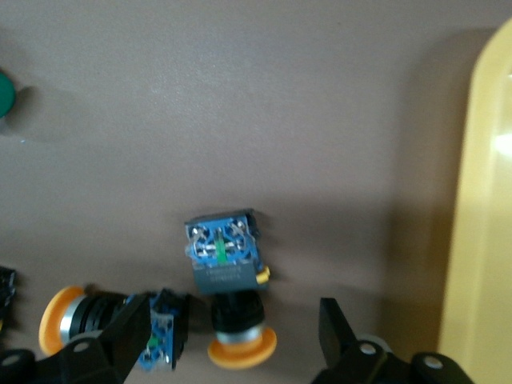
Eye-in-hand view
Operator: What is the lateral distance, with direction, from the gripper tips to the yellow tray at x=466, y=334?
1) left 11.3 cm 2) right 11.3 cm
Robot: 2
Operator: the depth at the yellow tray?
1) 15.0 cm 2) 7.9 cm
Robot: 1
